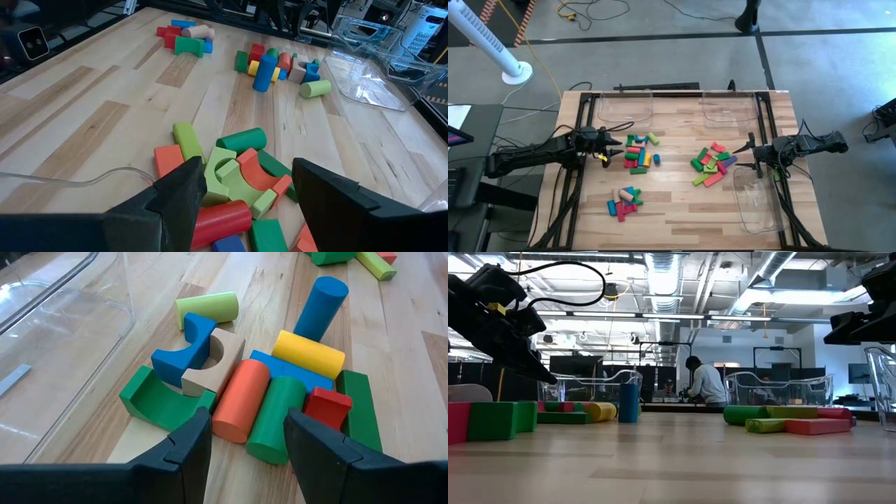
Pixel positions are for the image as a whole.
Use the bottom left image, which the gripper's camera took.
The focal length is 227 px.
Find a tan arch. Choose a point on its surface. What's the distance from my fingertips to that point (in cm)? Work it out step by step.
Where the fingertips would meet: pixel (247, 419), depth ≈ 11.0 cm
Tan arch: pixel (213, 369), depth ≈ 16.9 cm
Ahead = object depth − fingertip depth = 16.9 − 11.0 = 5.9 cm
Right of the fingertips ≈ -1.9 cm
Down from the fingertips ≈ -2.7 cm
Total distance = √(ahead² + right² + down²) = √(5.9² + (-1.9)² + (-2.7)²) = 6.8 cm
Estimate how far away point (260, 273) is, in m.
0.289
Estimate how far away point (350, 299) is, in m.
0.282
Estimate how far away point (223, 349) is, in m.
0.184
